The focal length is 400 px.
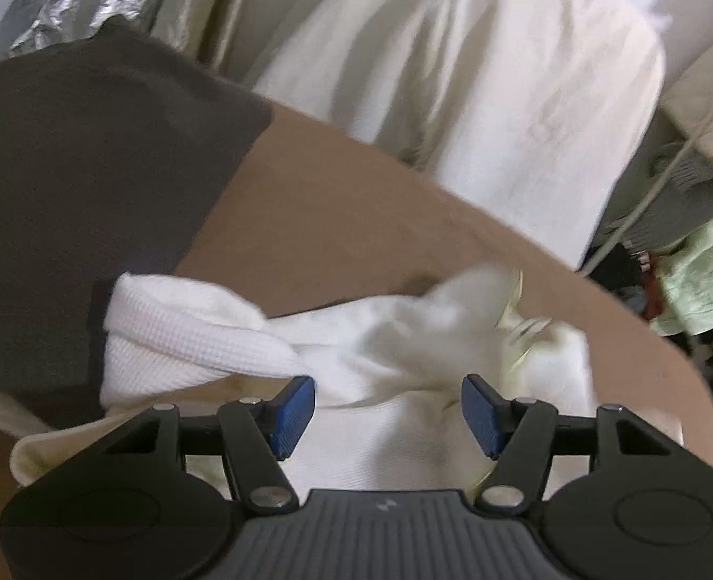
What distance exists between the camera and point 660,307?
0.948 metres

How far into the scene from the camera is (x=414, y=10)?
601mm

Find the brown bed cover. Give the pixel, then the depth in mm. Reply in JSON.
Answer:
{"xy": [357, 238], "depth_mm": 365}

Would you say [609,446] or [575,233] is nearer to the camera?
[609,446]

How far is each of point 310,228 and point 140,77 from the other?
199 mm

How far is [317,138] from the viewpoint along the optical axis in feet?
1.591

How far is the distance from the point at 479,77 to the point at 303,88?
1.143 feet

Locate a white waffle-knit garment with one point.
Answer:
(400, 439)

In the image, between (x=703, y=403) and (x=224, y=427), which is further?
(x=703, y=403)

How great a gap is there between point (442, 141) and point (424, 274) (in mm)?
414

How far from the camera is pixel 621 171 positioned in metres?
0.714

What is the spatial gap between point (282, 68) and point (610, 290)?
40.65 inches

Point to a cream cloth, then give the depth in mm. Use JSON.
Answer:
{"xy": [459, 94], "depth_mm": 639}

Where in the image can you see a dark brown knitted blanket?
(77,173)

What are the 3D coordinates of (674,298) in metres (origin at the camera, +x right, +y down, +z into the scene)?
(0.962, 0.015, 0.907)

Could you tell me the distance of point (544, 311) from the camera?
0.444 metres

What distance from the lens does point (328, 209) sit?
0.377 m

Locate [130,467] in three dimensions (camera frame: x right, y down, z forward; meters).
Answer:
(-0.047, 0.035, 0.064)

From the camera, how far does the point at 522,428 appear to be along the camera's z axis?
0.273 ft

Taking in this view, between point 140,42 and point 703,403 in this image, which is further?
point 703,403

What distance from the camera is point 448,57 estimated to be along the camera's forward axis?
0.619m
